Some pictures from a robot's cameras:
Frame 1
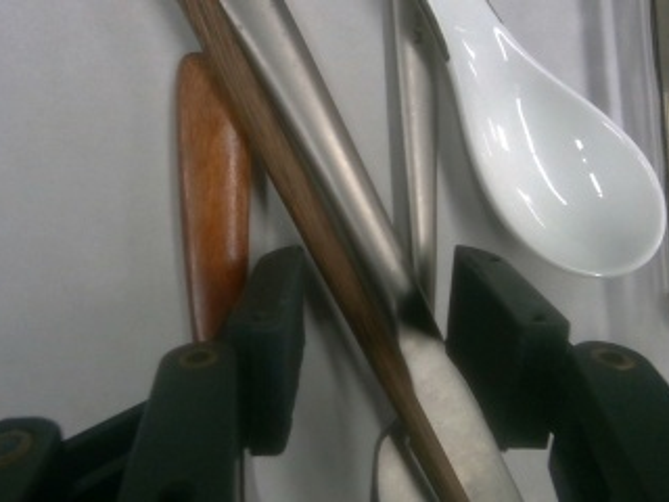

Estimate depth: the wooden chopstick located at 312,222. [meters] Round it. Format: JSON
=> {"result_m": 0.09}
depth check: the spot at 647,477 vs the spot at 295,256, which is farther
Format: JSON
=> {"result": "spot at 295,256"}
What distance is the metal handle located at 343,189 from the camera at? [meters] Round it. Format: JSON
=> {"result_m": 0.09}
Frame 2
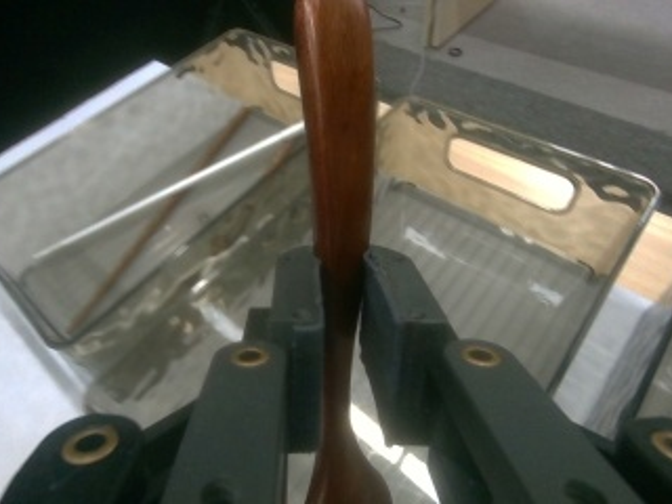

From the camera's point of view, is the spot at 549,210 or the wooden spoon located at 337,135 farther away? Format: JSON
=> {"result": "spot at 549,210"}
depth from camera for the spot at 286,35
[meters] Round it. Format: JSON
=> {"result_m": 1.41}
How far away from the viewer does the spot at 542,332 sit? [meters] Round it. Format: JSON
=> {"result_m": 0.28}
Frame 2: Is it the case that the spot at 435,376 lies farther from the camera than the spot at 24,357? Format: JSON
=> {"result": false}
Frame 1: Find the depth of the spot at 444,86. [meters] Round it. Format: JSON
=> {"result_m": 0.12}
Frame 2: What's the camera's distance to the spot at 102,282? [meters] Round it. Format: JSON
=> {"result_m": 0.32}
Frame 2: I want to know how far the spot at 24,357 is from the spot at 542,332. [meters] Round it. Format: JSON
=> {"result_m": 0.33}
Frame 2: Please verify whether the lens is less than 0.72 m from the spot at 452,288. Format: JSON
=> {"result": true}
